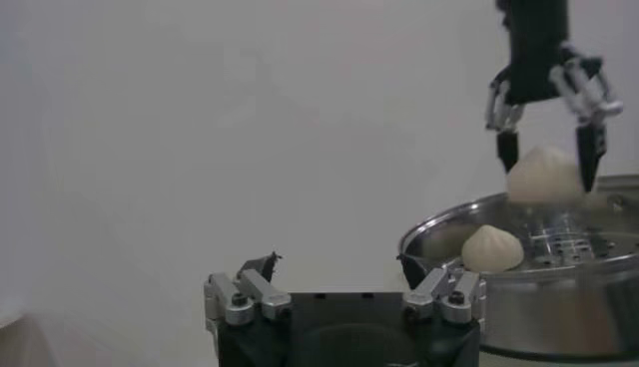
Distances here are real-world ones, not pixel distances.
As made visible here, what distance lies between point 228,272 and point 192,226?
0.11 m

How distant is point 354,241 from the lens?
654 mm

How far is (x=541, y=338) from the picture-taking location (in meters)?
0.27

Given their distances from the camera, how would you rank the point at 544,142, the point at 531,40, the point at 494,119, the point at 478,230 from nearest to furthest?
the point at 531,40
the point at 494,119
the point at 478,230
the point at 544,142

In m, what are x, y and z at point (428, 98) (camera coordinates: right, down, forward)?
(0.210, -0.169, 0.640)

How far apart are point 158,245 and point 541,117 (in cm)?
80.0

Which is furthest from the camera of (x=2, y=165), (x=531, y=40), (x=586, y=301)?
(x=2, y=165)

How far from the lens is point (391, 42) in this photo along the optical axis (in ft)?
2.04

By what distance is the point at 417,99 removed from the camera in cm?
63.8

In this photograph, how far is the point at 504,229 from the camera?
0.47m

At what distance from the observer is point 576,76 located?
0.962 feet

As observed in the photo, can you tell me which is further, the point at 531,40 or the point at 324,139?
the point at 324,139

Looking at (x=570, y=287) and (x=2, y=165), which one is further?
(x=2, y=165)

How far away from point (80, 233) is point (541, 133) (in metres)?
0.92

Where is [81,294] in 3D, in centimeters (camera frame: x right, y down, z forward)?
(-44.4, 20.3, 60.2)

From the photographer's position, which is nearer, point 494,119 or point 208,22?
point 494,119

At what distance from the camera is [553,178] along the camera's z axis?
32.6 centimetres

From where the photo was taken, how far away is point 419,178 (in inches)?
25.73

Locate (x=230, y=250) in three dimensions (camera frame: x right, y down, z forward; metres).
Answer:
(-0.175, 0.127, 0.630)

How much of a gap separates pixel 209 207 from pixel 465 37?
59.3 centimetres

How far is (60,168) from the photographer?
1.915 feet

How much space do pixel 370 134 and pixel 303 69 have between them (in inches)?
6.98

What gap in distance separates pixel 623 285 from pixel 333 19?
56.9cm
